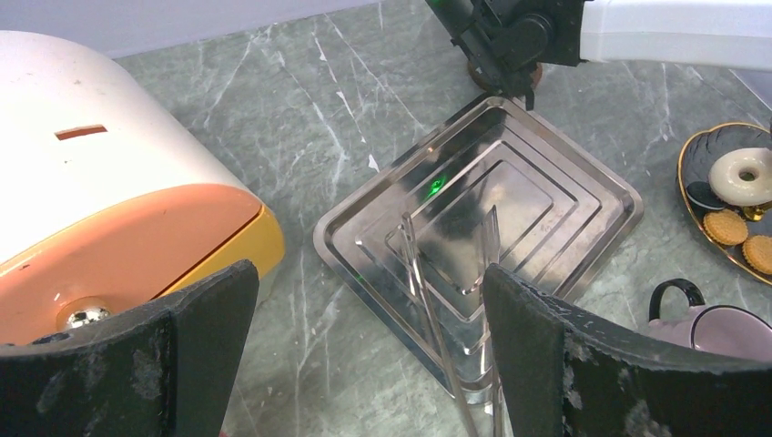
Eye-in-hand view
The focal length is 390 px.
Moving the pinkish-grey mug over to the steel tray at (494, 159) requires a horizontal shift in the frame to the left.
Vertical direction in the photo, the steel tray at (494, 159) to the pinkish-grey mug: down.
